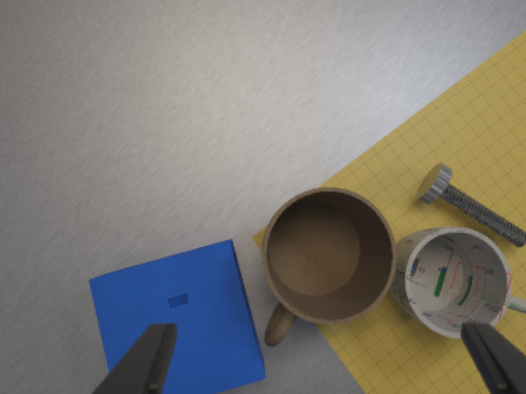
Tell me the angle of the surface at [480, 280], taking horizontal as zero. 86 degrees
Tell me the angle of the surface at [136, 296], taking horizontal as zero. 0 degrees
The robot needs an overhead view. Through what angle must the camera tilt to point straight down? 3 degrees
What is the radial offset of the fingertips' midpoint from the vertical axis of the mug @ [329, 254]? 4cm
